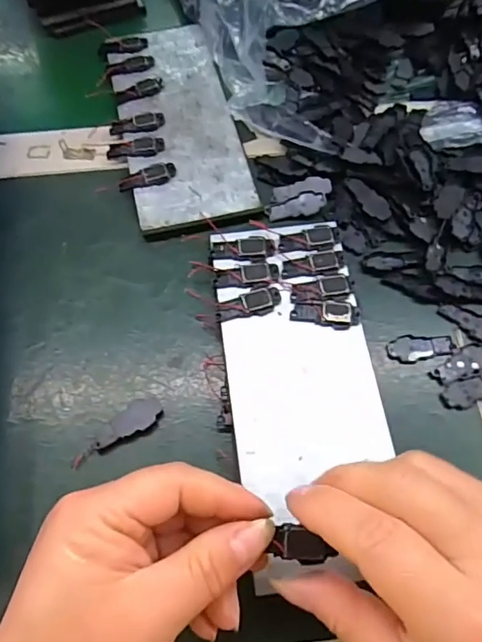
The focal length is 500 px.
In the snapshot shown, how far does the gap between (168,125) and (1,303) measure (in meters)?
0.17

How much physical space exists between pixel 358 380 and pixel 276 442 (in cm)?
5.7

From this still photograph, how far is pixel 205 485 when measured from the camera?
0.633 ft

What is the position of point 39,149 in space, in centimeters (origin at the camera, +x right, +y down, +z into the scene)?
(-14.4, -12.3, 35.9)

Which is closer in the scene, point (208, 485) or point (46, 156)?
point (208, 485)

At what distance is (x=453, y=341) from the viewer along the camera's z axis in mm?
294

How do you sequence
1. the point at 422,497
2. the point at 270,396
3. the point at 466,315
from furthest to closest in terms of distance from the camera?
the point at 466,315 > the point at 270,396 > the point at 422,497

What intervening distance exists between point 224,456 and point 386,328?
0.12m

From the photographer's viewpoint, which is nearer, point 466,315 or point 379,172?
point 466,315

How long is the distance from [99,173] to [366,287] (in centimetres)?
19.8

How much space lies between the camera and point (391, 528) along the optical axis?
0.528 ft

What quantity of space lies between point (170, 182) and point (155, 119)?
58mm

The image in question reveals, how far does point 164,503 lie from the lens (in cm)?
18.5

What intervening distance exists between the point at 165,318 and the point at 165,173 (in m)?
0.10

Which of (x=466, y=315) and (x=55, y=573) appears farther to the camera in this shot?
(x=466, y=315)

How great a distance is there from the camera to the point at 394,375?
28.7 cm

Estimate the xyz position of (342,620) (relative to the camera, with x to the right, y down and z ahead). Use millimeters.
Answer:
(37, 109, 181)

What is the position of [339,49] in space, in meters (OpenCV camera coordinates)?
(0.077, -0.213, 0.391)

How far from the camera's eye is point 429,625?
14.7cm

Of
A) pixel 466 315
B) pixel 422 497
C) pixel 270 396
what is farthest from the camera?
pixel 466 315

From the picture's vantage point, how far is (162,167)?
339mm

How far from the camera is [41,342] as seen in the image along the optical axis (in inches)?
11.54

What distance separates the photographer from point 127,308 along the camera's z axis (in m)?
0.31
